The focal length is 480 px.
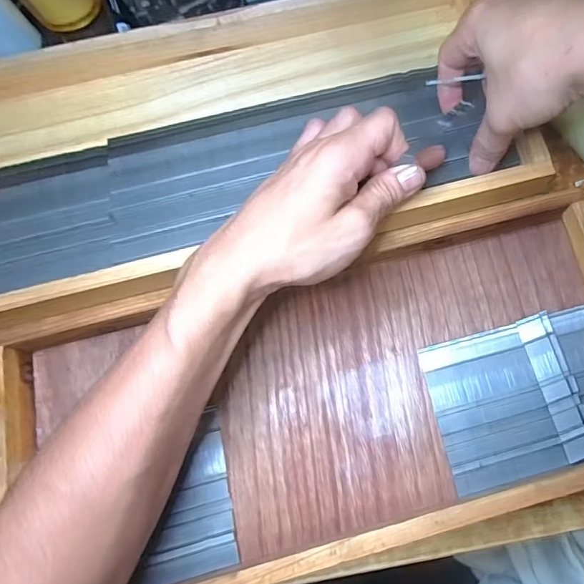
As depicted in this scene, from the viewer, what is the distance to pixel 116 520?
0.865 ft

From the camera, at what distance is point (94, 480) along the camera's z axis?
0.849 feet

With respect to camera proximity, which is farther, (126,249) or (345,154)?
(126,249)

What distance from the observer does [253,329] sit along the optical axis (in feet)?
1.23

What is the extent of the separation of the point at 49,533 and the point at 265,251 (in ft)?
0.53

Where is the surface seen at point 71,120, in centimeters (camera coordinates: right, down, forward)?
(-16.6, -13.6, 42.6)

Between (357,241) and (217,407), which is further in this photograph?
(217,407)

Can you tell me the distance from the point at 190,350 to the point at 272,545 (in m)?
0.16

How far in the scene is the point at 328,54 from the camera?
1.322 ft

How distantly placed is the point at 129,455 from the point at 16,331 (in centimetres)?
17.3

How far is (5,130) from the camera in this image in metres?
0.43

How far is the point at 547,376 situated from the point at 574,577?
0.21 meters

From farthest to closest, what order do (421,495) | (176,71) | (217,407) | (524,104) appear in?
1. (176,71)
2. (217,407)
3. (421,495)
4. (524,104)

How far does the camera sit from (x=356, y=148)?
0.881 feet

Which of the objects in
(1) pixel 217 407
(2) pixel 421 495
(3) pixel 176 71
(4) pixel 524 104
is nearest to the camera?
(4) pixel 524 104

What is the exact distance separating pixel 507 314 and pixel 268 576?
0.23m

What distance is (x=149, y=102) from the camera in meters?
0.41

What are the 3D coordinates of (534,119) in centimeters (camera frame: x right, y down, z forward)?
(14.0, -10.0, 25.3)

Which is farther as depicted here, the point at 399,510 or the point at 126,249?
the point at 126,249

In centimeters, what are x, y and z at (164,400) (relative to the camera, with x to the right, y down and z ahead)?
(-6.0, 5.5, 26.7)

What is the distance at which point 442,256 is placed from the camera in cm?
35.9

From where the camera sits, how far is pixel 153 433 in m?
0.27

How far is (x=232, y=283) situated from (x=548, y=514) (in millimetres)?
256
